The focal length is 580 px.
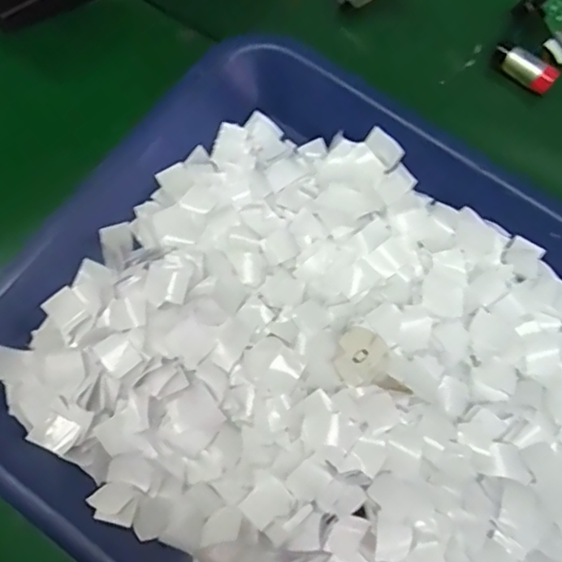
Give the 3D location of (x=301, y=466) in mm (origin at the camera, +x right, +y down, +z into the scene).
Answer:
(9, 83, 261)

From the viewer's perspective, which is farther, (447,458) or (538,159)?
(538,159)

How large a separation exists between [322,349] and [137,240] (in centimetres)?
10.8

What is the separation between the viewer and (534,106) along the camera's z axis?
1.112 feet

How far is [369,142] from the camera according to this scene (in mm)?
303

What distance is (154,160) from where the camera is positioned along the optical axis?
11.64 inches

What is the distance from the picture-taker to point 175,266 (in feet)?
0.92

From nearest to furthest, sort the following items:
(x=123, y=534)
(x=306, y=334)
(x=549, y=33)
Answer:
(x=123, y=534) < (x=306, y=334) < (x=549, y=33)

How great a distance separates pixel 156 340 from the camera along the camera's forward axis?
272 millimetres

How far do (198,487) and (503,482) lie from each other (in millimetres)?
135

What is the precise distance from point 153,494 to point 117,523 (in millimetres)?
20

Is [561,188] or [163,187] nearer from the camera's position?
[163,187]

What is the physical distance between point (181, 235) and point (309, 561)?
160 mm

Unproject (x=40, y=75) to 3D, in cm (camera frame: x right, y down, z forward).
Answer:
(-14.7, -12.5, 36.1)

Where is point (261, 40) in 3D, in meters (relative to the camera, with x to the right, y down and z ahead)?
(-0.010, -0.127, 0.307)

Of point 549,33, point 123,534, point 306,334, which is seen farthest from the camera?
point 549,33

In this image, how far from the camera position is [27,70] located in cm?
35.6

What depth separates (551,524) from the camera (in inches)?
9.96

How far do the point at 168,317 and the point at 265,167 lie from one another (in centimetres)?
9.6

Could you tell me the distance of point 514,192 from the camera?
279 mm

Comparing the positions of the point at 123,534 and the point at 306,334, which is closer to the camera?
the point at 123,534

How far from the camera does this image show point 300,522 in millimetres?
250

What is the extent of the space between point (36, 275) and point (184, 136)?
10.0cm
